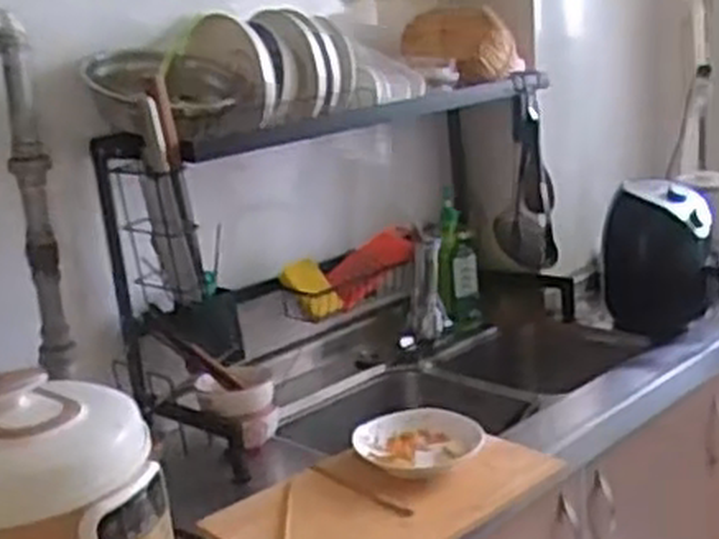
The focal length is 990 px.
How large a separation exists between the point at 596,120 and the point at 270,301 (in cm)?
106.6

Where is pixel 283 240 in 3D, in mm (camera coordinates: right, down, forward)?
(-166, -63, 2162)

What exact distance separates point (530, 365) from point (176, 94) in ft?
3.684

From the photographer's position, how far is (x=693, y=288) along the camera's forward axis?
6.843 ft

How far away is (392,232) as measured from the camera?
214.7 centimetres

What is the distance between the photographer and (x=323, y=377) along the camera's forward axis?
2097mm

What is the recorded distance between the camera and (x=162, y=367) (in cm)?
169.8

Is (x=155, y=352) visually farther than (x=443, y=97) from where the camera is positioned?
No

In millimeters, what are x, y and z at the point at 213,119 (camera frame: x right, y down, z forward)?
(-231, -237, 1555)

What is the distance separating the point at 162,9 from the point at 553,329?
1.155 m

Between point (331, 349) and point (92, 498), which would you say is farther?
point (331, 349)

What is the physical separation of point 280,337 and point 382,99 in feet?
1.910

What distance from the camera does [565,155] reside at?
2.671m

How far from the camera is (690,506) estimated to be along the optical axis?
81.19 inches

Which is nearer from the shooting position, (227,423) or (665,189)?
(227,423)

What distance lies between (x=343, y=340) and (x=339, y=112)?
637 millimetres

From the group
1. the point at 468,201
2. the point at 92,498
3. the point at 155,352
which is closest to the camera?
the point at 92,498

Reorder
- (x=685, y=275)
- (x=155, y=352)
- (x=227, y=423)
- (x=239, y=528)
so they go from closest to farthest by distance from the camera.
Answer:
(x=239, y=528), (x=227, y=423), (x=155, y=352), (x=685, y=275)

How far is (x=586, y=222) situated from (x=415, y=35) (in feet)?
2.643

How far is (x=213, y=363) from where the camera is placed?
1.724 m

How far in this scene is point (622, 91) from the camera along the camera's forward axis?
2647 mm

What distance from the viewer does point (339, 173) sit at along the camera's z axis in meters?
2.279

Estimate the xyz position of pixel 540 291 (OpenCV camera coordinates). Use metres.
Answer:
(0.425, 0.052, 2.324)
